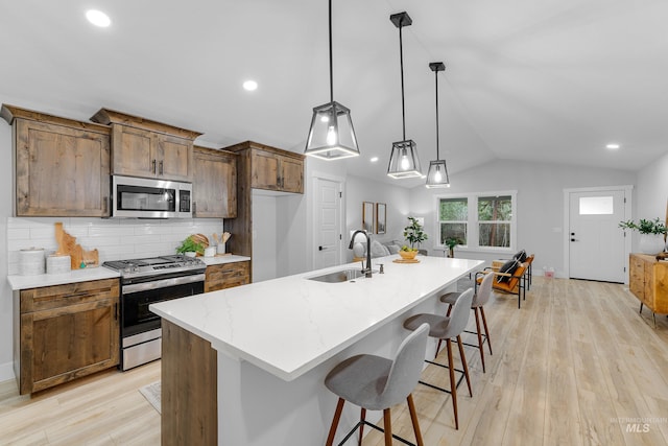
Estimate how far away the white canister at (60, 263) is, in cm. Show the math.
Opposite edges: (45, 264), (71, 264)
Real size ~ 22.1 cm
Size in the image = 71 - 45 = 26 px
Focal length ~ 320 px
Depth = focal length * real size / size in the image = 320 * 22.1 / 26 = 272.0 cm
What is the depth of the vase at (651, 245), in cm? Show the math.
Opposite edges: (637, 244), (665, 244)
Real size ~ 39.0 cm
Size in the image = 665 - 637 = 28 px
Depth = focal length * real size / size in the image = 320 * 39.0 / 28 = 445.7 cm
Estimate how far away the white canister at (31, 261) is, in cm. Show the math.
Opposite edges: (32, 248), (32, 275)
Real size ~ 22.8 cm
Size in the image = 275 - 248 = 27 px
Depth = focal length * real size / size in the image = 320 * 22.8 / 27 = 270.2 cm
